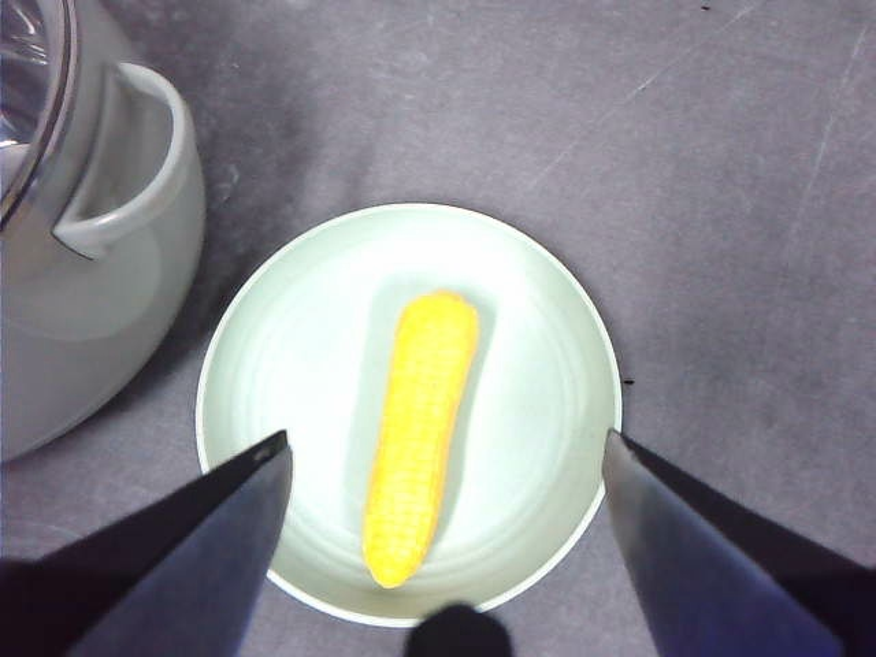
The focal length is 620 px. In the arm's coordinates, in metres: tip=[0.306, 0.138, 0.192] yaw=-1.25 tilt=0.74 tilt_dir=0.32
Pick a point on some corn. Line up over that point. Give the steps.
Corn: pixel (418, 426)
Going straight down, the gripper lands at: (443, 505)
Offset right in the picture ≈ -0.012 m
Offset up in the picture ≈ 0.033 m
Picture right, in the arm's axes = (cos(yaw), sin(yaw)) = (cos(-1.25), sin(-1.25)) = (0.315, -0.949)
Picture up, in the arm's axes = (-sin(yaw), cos(yaw)) = (0.949, 0.315)
Move = offset right × picture right + offset up × picture up = -0.012 × (0.315, -0.949) + 0.033 × (0.949, 0.315) = (0.028, 0.022) m
New position = tip + move = (0.306, 0.138) + (0.028, 0.022) = (0.334, 0.160) m
Length of the move = √(0.028² + 0.022²) = 0.036 m
Lined up before the move (within 0.02 m)? 0.036 ≥ 0.02, so no
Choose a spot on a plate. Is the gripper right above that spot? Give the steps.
Plate: pixel (548, 355)
Going straight down, the gripper lands at: (443, 505)
Offset right in the picture ≈ 0.053 m
Offset up in the picture ≈ 0.076 m
Picture right, in the arm's axes = (cos(yaw), sin(yaw)) = (cos(-1.25), sin(-1.25)) = (0.315, -0.949)
Picture up, in the arm's axes = (-sin(yaw), cos(yaw)) = (0.949, 0.315)
Move = offset right × picture right + offset up × picture up = 0.053 × (0.315, -0.949) + 0.076 × (0.949, 0.315) = (0.089, -0.026) m
New position = tip + move = (0.306, 0.138) + (0.089, -0.026) = (0.395, 0.112) m
Length of the move = √(0.089² + (-0.026)²) = 0.093 m
Lined up (within 0.02 m)? 0.093 ≥ 0.02, so no
